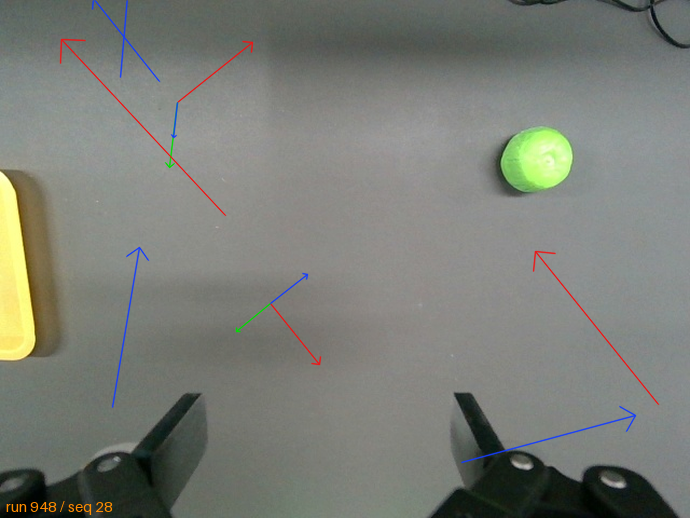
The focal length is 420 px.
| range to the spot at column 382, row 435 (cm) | 60.5 |
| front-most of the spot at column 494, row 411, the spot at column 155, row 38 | spot at column 155, row 38 |
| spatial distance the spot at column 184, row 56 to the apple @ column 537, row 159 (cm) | 43.4 |
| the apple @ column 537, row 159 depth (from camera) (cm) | 45.8 |
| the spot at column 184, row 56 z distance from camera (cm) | 50.6 |
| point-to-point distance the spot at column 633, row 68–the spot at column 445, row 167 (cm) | 24.5 |
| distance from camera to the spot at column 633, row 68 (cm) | 49.0 |
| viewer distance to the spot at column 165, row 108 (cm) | 52.0 |
